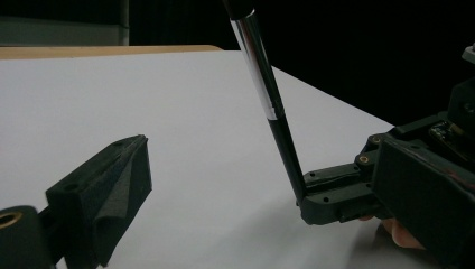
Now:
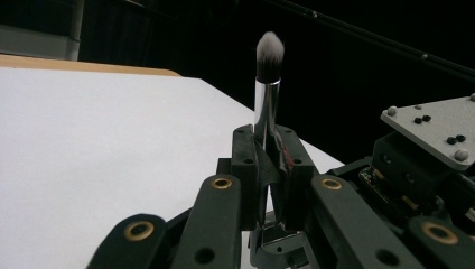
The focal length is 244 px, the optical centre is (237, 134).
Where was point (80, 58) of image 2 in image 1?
[130, 43]
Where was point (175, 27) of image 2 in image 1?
[215, 0]
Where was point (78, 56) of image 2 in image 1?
[129, 41]
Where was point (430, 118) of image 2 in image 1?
moved
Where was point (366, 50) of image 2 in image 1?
out of view
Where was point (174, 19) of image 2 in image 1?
out of view
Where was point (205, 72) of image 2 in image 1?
hidden
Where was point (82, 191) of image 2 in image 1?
hidden
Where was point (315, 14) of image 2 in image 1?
out of view
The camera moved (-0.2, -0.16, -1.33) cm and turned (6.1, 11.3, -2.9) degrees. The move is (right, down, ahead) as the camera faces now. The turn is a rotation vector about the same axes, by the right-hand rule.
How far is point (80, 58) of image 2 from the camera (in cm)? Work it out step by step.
Match in image 1: (130, 43)
Lens distortion: small
Corrected for the turn = (130, 43) rotated by (-6.1, -11.3, 2.9) degrees = (76, 56)
Parallax in x = 76 - 80 = -4 px, too small to triangulate
Depth by eye ≈ 155.0 cm
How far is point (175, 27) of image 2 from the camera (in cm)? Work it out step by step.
Match in image 1: (215, 0)
Lens distortion: small
Corrected for the turn = (215, 0) rotated by (-6.1, -11.3, 2.9) degrees = (174, 26)
Parallax in x = 174 - 175 = -1 px, too small to triangulate
Depth by eye ≈ 141.0 cm
